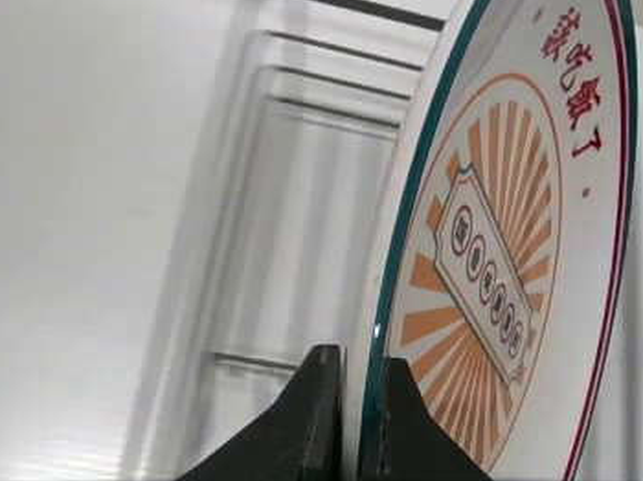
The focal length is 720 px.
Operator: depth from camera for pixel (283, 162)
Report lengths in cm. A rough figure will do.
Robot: 53
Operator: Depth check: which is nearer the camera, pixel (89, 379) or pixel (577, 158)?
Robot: pixel (577, 158)
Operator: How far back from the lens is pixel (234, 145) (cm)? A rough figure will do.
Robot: 53
